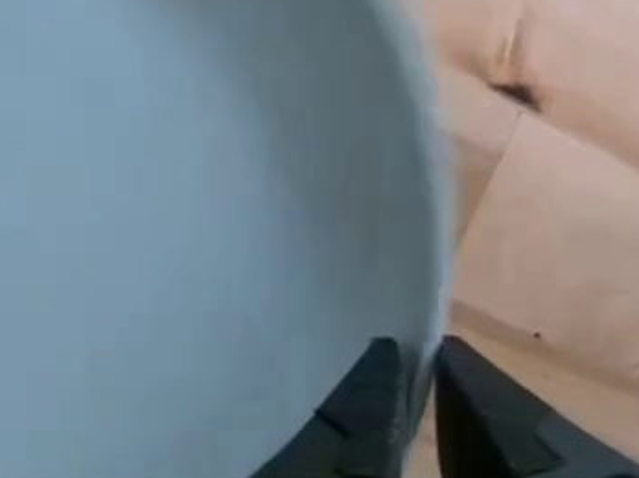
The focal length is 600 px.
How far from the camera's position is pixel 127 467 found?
129 millimetres

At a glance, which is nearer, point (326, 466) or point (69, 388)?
point (326, 466)

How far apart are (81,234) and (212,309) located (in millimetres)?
31

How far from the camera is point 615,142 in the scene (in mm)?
130

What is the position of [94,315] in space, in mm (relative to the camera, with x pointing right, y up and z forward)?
(-47, -16, 130)

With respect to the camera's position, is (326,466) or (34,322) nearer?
(326,466)

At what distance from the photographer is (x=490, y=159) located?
0.130 m

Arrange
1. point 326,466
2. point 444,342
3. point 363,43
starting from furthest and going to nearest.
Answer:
point 363,43, point 444,342, point 326,466

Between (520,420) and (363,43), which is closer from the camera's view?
(520,420)

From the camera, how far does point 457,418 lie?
0.078m

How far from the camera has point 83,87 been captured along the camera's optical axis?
128 millimetres

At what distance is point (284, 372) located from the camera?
0.128m

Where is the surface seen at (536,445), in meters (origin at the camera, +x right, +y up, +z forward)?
(0.024, -0.023, 0.064)

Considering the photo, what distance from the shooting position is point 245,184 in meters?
0.130

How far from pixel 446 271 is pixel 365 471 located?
0.065m

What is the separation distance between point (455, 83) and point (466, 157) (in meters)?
0.016

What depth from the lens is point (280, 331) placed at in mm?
130

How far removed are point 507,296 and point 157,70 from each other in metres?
0.089

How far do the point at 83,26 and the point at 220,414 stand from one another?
0.281 feet

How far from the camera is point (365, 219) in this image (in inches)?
4.94

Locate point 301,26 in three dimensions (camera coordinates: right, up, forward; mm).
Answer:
(-3, 43, 125)

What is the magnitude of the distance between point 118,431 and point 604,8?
141 mm

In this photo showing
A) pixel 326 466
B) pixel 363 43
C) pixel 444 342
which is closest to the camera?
pixel 326 466
